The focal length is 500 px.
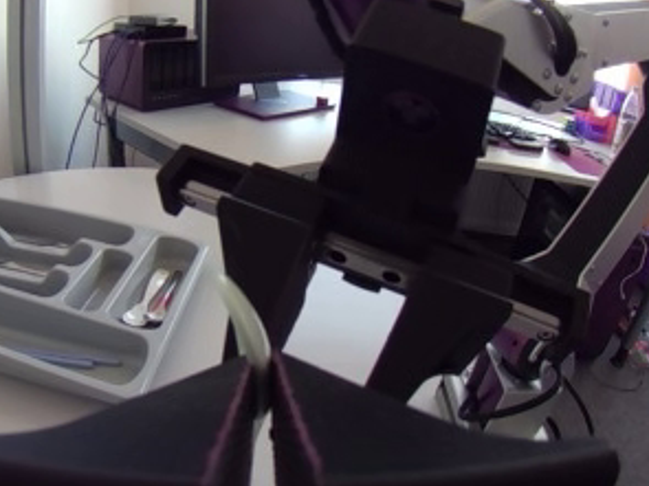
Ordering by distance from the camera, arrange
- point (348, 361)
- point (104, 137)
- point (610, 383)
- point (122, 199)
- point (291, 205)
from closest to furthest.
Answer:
point (291, 205) → point (348, 361) → point (122, 199) → point (104, 137) → point (610, 383)

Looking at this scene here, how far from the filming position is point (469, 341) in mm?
148

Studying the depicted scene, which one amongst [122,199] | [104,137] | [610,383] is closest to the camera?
[122,199]

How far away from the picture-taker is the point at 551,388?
1.242ft

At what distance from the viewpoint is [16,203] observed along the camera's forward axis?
23.58 inches

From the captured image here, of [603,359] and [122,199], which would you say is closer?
[122,199]

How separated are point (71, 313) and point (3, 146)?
2.925 ft

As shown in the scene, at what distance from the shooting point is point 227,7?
1.11m

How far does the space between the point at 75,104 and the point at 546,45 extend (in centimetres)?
149.2

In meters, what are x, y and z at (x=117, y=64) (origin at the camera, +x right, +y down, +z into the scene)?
(-0.559, -0.494, 1.225)

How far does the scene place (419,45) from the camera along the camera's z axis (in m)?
0.13

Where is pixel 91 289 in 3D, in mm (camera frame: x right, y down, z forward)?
(-263, 54, 521)

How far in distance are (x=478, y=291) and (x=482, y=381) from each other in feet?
0.99

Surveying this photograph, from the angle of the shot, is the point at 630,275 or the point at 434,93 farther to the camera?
the point at 630,275

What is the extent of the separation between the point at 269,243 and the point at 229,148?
38.15 inches

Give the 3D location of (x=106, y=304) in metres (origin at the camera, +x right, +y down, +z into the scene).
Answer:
(-0.220, 0.064, 0.470)

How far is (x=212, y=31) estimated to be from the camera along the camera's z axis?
110.6 centimetres

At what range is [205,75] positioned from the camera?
1146 millimetres

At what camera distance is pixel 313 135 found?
4.138 feet

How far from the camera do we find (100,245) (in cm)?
55.5

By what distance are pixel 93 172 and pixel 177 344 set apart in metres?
0.52

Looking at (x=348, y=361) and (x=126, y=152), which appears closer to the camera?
(x=348, y=361)
